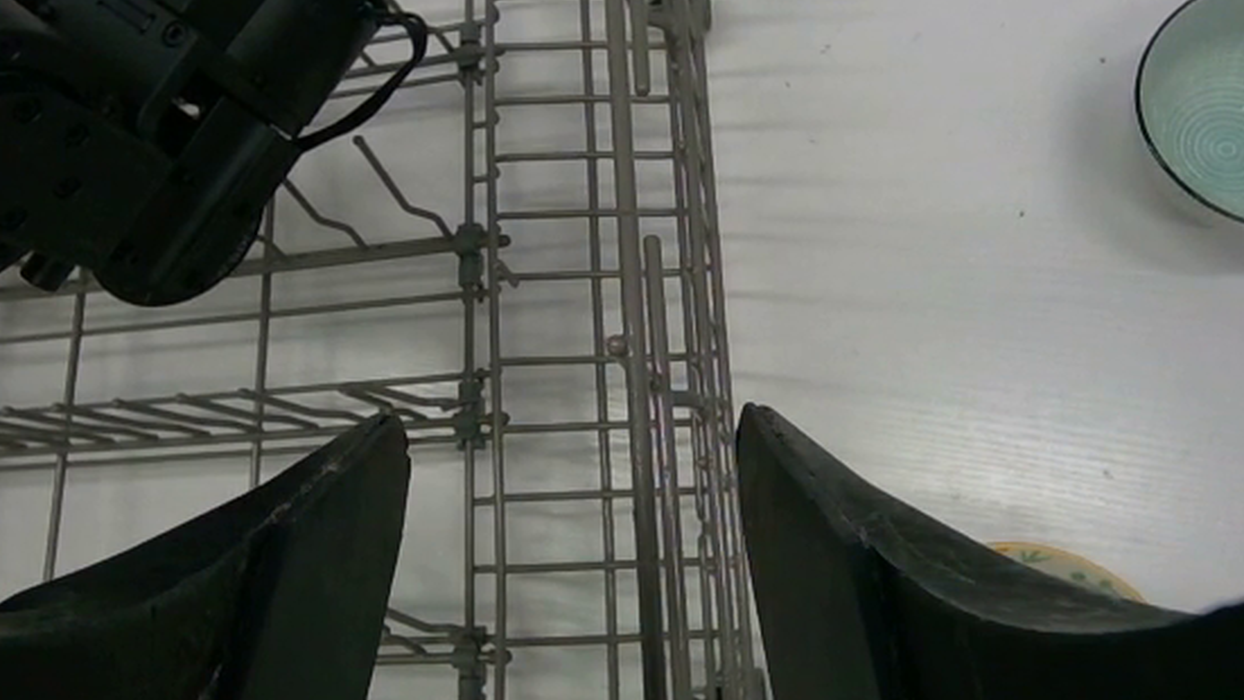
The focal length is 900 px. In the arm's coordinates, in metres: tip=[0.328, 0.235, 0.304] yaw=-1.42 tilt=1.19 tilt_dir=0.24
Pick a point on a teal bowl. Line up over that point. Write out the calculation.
Teal bowl: pixel (1227, 82)
Spot straight below the gripper: (717, 531)
Error right in the image ≈ 0.228 m
Error up in the image ≈ 0.182 m
Image right, in the arm's axes = (cos(yaw), sin(yaw)) = (cos(-1.42), sin(-1.42)) = (0.150, -0.989)
Image up, in the arm's axes = (-sin(yaw), cos(yaw)) = (0.989, 0.150)
Move = error right · image right + error up · image up = 0.228 · (0.150, -0.989) + 0.182 · (0.989, 0.150) = (0.214, -0.198) m
Goal = tip + move = (0.328, 0.235) + (0.214, -0.198) = (0.542, 0.037) m
Distance to move = √(0.214² + (-0.198)²) = 0.292 m
Lined up already (within 0.02 m)? 0.292 ≥ 0.02, so no
